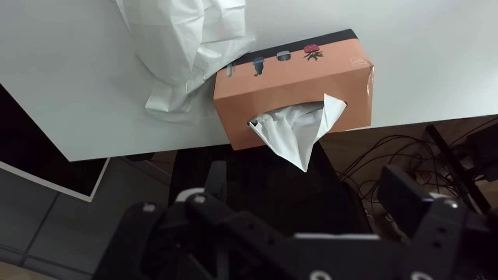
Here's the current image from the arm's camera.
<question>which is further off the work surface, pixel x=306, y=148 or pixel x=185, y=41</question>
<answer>pixel x=306, y=148</answer>
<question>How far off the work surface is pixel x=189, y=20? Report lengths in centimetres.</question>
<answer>5.1 centimeters</answer>
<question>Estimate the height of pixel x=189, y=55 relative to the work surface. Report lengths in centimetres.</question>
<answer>6.0 centimeters</answer>
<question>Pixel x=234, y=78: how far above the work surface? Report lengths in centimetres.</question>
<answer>8.1 centimeters</answer>
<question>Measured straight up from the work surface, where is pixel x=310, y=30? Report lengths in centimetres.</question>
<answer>0.0 centimeters</answer>
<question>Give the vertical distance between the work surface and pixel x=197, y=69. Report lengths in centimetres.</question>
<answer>4.6 centimeters</answer>
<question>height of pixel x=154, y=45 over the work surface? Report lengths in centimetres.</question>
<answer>4.0 centimeters</answer>
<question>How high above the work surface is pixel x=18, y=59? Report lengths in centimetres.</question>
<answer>0.0 centimeters</answer>
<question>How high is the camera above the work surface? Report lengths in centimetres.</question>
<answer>47.5 centimeters</answer>
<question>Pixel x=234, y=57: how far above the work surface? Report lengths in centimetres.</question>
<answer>3.1 centimeters</answer>
